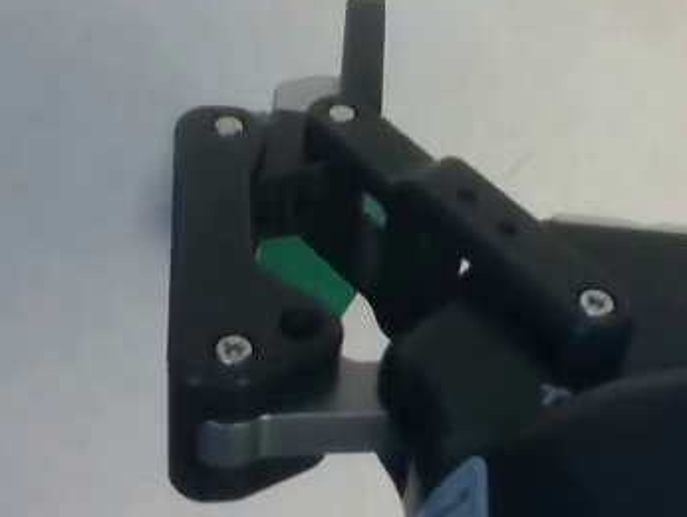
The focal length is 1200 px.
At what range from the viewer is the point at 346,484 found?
56.8cm

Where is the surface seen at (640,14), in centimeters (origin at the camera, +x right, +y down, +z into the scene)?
(10.1, -8.3, 40.2)

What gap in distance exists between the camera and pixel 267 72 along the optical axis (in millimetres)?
418

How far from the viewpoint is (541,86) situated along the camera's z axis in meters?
0.421

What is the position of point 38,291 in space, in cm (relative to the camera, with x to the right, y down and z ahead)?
(-11.8, 1.3, 48.6)

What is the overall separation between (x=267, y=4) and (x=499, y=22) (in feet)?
0.256

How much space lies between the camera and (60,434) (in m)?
0.541

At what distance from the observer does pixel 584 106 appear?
0.427m

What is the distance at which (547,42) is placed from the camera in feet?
1.343

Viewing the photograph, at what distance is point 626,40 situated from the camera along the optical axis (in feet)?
1.341

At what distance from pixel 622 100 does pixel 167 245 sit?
0.593 feet

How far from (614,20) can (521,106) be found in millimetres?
45

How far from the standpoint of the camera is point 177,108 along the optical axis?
16.85 inches

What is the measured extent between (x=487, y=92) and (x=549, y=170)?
0.043m

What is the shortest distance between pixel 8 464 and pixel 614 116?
30.9cm

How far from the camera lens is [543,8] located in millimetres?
401

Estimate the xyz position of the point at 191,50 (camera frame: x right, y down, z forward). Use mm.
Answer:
(-51, -70, 412)
